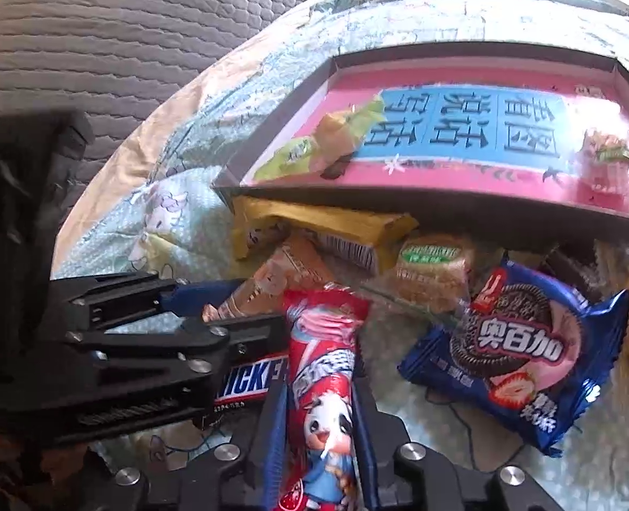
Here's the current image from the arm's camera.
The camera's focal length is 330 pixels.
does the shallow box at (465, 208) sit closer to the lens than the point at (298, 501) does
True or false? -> false
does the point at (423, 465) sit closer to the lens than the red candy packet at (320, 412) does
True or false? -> true
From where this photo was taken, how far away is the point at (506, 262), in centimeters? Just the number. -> 11.3
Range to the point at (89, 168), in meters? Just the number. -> 0.504
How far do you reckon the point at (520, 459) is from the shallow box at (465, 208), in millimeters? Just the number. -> 106
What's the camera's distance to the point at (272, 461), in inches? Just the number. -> 2.8
